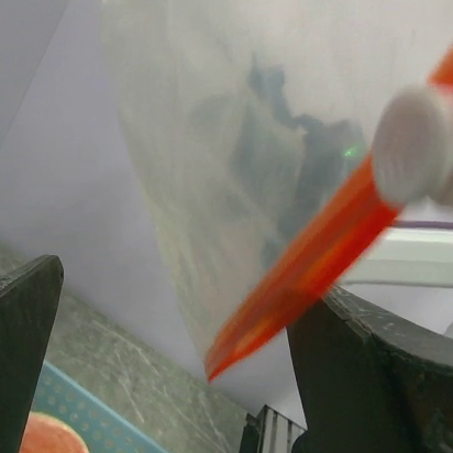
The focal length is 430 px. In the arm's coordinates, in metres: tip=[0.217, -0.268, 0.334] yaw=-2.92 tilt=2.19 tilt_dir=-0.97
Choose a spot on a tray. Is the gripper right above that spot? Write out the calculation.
Tray: at (124, 452)
Spot straight below the gripper: below the picture
Error right in the picture ≈ 0.057 m
Error up in the picture ≈ 0.239 m
Picture right, in the arm's axes = (cos(yaw), sin(yaw)) = (cos(-2.92), sin(-2.92)) = (-0.976, -0.220)
Picture up, in the arm's axes = (-sin(yaw), cos(yaw)) = (0.220, -0.976)
Move = error right * picture right + error up * picture up = 0.057 * (-0.976, -0.220) + 0.239 * (0.220, -0.976) = (-0.003, -0.246) m
Goal = tip + move = (0.217, -0.268) + (-0.003, -0.246) = (0.214, -0.514) m
Distance to move = sqrt((-0.003)^2 + (-0.246)^2) = 0.246 m
Lined up (within 0.02 m)? 0.246 >= 0.02, so no
